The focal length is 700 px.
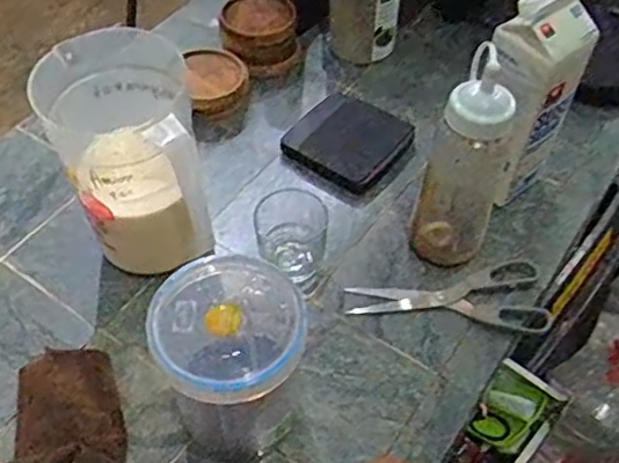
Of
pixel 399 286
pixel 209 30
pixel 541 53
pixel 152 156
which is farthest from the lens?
pixel 209 30

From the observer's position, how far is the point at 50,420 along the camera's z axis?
616 mm

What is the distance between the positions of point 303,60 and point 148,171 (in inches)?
16.33

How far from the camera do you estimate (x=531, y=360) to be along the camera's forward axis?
122.9 cm

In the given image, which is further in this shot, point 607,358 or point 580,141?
point 607,358

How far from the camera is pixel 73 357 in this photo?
0.65 m

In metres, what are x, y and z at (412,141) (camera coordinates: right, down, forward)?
(0.124, -0.108, 0.847)

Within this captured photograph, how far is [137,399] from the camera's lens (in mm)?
639

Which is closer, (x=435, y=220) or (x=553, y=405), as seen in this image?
(x=435, y=220)

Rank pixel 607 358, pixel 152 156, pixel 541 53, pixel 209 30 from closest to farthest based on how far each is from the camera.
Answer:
pixel 152 156, pixel 541 53, pixel 209 30, pixel 607 358

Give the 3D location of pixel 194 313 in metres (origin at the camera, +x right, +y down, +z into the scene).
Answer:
(-0.085, 0.061, 0.514)

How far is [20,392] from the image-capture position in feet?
2.06

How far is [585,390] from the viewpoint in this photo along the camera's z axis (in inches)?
50.55

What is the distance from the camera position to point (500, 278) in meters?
0.72

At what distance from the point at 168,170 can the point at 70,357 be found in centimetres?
21.0

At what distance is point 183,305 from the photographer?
51.7 centimetres

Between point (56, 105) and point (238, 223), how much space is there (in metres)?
0.22

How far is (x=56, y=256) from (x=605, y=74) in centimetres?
70.3

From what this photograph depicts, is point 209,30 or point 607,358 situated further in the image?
point 607,358

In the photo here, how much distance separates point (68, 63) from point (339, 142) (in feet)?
1.07

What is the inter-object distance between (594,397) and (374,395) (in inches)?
31.63

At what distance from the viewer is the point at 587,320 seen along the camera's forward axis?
1289 mm

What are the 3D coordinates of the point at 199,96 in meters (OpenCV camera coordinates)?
(-0.130, -0.160, 0.833)
